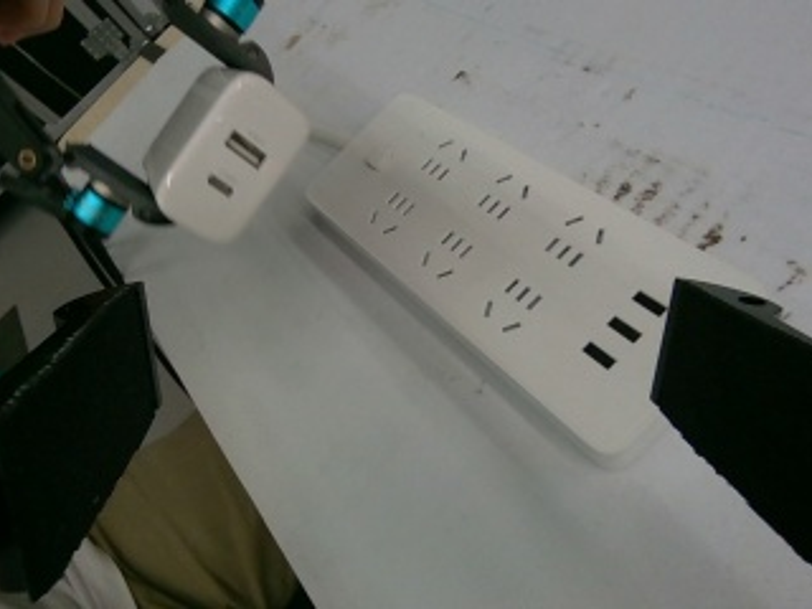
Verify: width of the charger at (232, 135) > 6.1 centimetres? No.
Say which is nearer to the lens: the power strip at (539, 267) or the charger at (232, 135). The charger.
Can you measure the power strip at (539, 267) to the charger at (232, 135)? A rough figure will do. approx 15 centimetres
